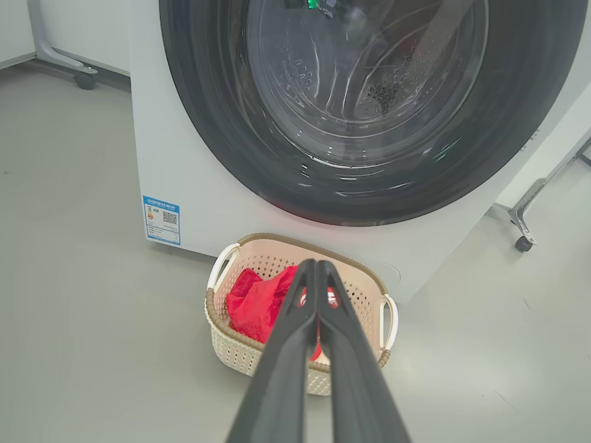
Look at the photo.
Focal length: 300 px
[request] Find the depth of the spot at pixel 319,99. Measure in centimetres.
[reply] 42.7cm from the camera.
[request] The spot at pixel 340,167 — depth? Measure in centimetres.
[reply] Roughly 43.9cm from the viewpoint.
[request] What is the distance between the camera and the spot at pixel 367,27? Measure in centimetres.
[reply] Estimated at 36.7cm.
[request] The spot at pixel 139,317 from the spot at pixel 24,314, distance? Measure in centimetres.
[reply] Roughly 15.8cm.
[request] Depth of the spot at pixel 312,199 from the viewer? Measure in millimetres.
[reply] 437mm or so.
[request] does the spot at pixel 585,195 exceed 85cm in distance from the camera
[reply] yes
